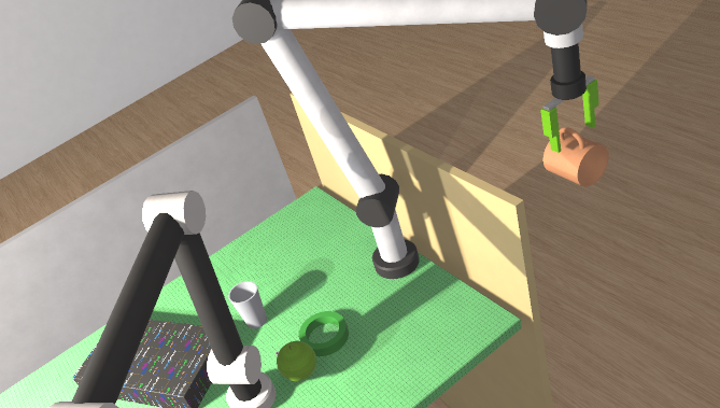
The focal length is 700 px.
How far does the cup at x=249, y=304 lie from the point of view of this shot? A rough figure will do. Reply in plain English.
Answer: 5 ft from the camera.
How far does the mug at x=574, y=157 lie from the point of view of this shot? A rough figure will do. Reply in plain English.
Answer: 4 ft from the camera.
How far does the spot at x=300, y=362 lie from the point of view of this shot? A rough figure will do. Reply in plain English.
Answer: 5 ft from the camera.
How far does the spot at x=141, y=364 lie from the point of view of this shot? A rough figure will do. Reply in plain English.
Answer: 5 ft from the camera.
How far does the spot at x=180, y=392 lie from the point of view of this shot? A rough figure will do. Reply in plain English.
Answer: 5 ft from the camera.
